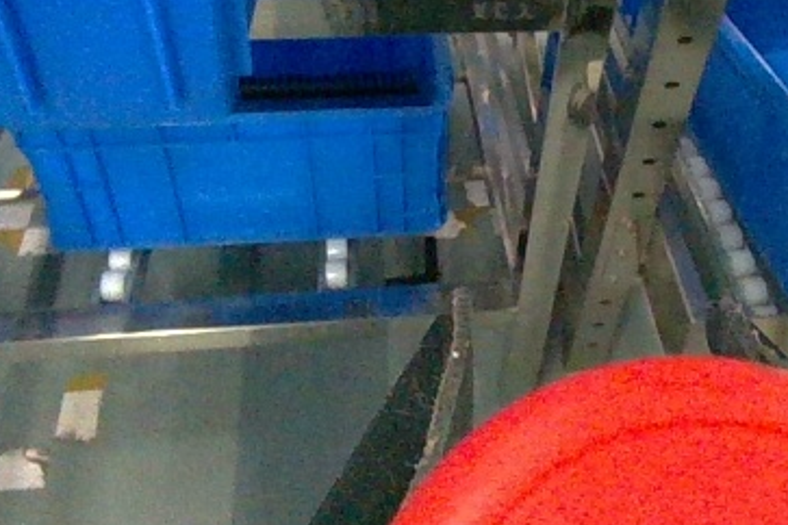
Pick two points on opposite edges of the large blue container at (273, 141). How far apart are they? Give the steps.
True size ~ 39.5 cm
Opposite edges: (27, 152), (446, 134)
Apparent size = sqrt((446 - 27)**2 + (152 - 134)**2) = 419 px
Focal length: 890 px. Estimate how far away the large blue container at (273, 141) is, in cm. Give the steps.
Depth = focal length * true size / apparent size = 890 * 39.5 / 419 = 83.9 cm
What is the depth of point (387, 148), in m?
0.877
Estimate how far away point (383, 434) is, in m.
0.078
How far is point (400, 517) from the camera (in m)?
0.069
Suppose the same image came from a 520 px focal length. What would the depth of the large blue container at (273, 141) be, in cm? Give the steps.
Depth = focal length * true size / apparent size = 520 * 39.5 / 419 = 49.0 cm
